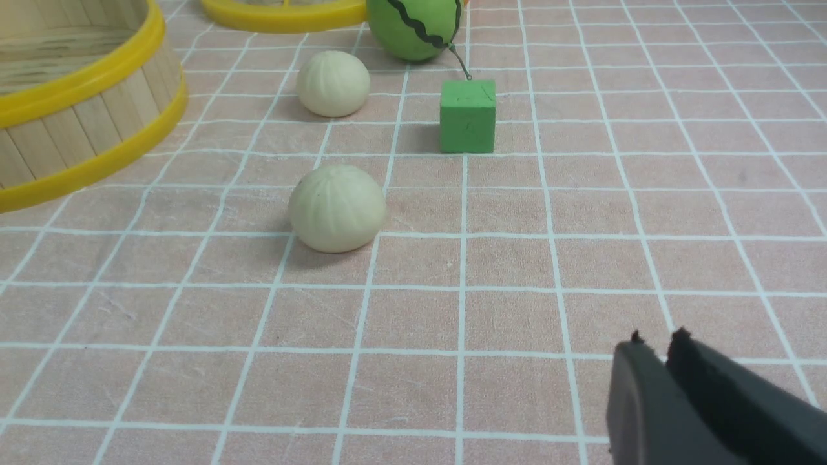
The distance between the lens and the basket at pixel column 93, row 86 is 37cm.
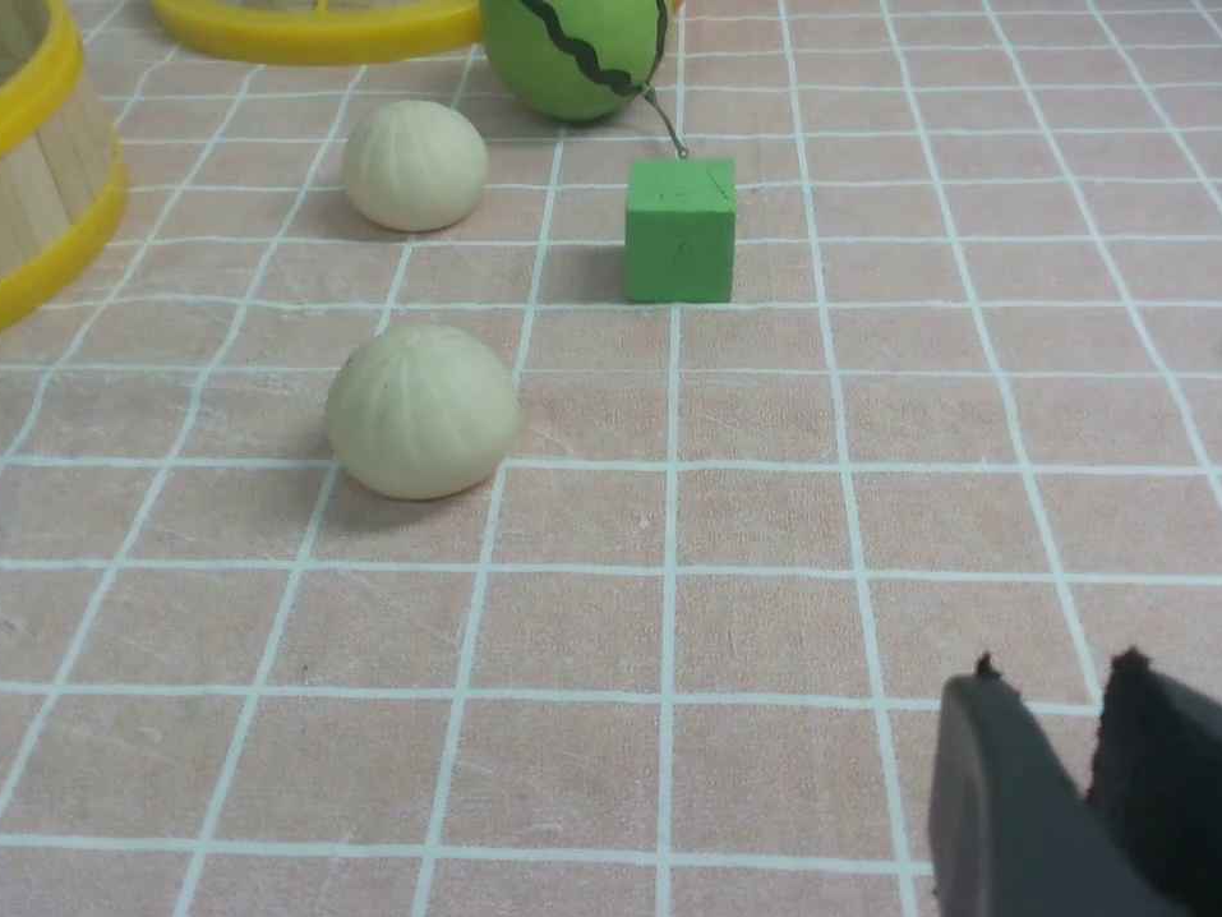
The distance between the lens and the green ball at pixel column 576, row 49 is 45cm.
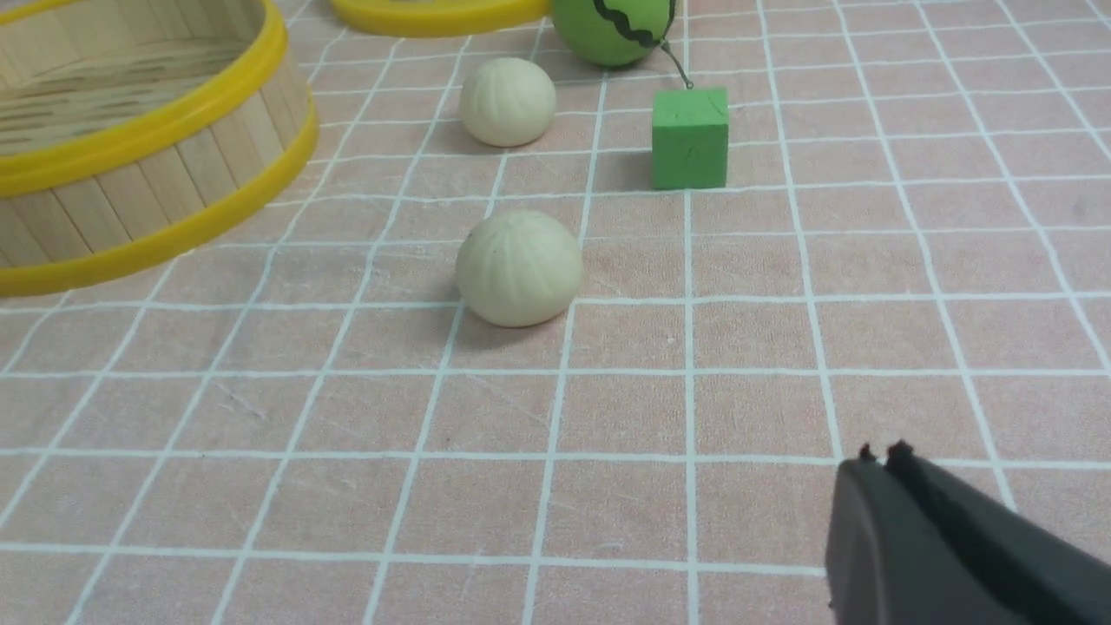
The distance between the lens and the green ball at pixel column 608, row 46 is 47cm.
